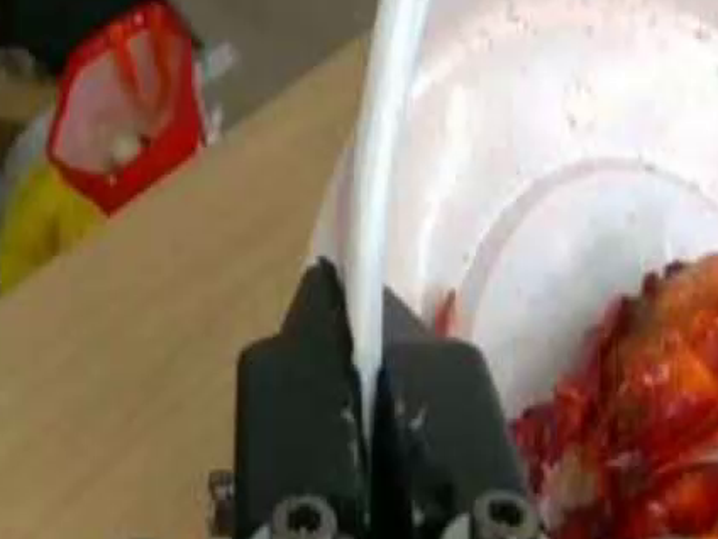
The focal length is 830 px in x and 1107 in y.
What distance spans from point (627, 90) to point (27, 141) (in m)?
1.458

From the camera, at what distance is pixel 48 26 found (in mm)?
1785

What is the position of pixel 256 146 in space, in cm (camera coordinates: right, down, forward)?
(-7.9, -6.8, 62.2)

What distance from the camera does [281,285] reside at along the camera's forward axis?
1.829 feet

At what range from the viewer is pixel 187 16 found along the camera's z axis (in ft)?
6.557

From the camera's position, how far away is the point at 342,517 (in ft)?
0.342

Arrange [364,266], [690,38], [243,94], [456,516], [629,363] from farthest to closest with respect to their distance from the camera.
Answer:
[243,94], [690,38], [629,363], [364,266], [456,516]

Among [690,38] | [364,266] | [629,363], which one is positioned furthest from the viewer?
[690,38]

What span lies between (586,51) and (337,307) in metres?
0.128

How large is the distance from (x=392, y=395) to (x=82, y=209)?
1126 millimetres

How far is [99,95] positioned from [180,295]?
1.005m

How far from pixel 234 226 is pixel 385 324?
464mm

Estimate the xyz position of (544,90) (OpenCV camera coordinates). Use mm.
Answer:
(49, -36, 231)

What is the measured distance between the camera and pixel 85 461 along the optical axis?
1.656ft

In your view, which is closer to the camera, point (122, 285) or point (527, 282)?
point (527, 282)

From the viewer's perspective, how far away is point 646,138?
0.241m

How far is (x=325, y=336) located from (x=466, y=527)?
0.037 m

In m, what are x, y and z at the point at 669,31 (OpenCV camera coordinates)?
(0.085, -0.049, 0.243)

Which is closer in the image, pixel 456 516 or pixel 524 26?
pixel 456 516

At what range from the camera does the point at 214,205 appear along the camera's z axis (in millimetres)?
599

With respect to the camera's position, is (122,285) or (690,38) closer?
(690,38)

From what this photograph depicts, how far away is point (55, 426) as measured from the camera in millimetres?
519

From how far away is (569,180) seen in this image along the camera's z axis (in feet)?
0.762
